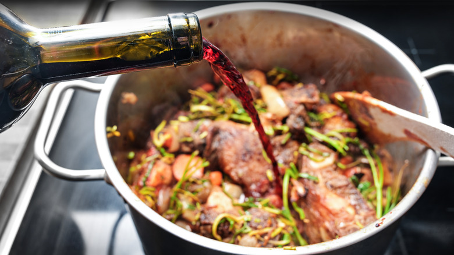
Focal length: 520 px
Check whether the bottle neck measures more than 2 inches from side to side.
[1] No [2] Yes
1
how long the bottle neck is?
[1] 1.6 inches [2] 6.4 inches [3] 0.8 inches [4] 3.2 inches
4
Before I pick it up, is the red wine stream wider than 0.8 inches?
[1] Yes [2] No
2
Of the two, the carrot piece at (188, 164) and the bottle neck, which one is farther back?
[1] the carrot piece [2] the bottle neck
1
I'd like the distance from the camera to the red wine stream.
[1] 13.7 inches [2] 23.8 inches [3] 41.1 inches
1
